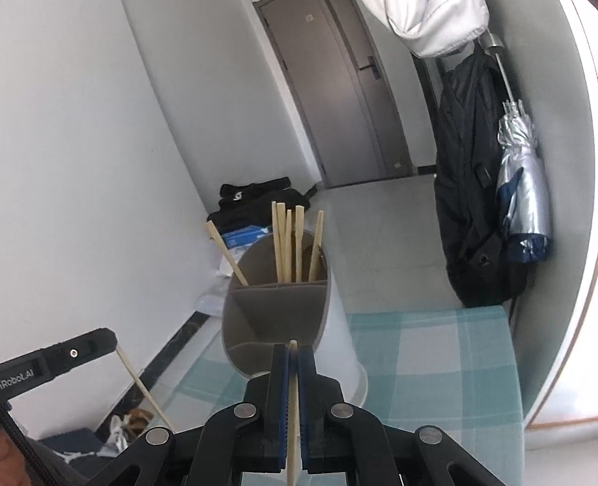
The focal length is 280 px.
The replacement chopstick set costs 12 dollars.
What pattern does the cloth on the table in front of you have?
The cloth has a checked pattern in teal and white.

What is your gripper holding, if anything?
My gripper is holding a thin wooden stick that looks like a chopstick.

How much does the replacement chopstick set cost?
12 dollars

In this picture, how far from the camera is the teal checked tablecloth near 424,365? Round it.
0.27 m

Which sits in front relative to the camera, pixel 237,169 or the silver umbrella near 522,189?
the silver umbrella near 522,189

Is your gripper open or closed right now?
It is closed around a thin stick.

